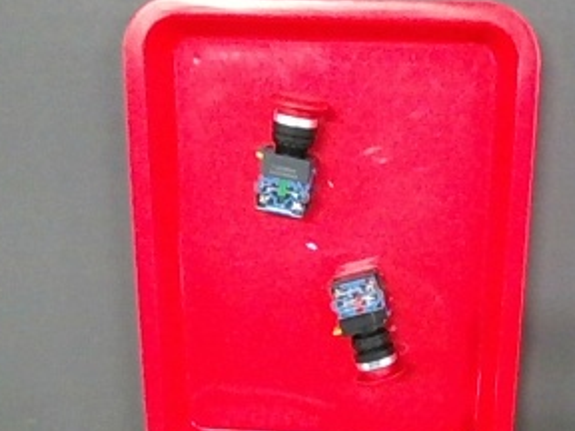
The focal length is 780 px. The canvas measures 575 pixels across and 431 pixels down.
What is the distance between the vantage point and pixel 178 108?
55.2 cm

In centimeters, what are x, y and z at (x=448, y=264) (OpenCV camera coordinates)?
(11.3, 3.4, 53.5)

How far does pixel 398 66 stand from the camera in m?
0.522

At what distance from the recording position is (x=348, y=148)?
0.536 metres

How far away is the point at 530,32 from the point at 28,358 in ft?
1.402

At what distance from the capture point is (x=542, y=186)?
0.517 meters

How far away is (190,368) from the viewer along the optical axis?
1.901ft

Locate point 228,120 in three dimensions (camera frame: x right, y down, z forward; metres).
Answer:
(-0.038, -0.063, 0.548)

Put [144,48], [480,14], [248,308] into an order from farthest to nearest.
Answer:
[248,308], [144,48], [480,14]

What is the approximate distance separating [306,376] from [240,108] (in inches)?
7.70

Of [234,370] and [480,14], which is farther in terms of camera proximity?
[234,370]

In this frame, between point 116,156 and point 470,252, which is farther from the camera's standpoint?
point 116,156

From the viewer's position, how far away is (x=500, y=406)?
0.524 metres

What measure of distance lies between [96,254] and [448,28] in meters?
0.292

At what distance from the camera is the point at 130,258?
22.72 inches

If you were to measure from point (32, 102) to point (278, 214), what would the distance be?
188mm

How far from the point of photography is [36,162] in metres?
0.578

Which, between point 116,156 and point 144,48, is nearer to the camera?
point 144,48

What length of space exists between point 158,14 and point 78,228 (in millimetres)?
163

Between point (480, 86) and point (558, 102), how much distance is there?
5.3 centimetres

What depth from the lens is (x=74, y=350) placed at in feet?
1.953

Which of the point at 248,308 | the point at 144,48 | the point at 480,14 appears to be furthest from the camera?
the point at 248,308

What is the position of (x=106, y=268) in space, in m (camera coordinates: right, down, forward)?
(-0.129, 0.040, 0.581)
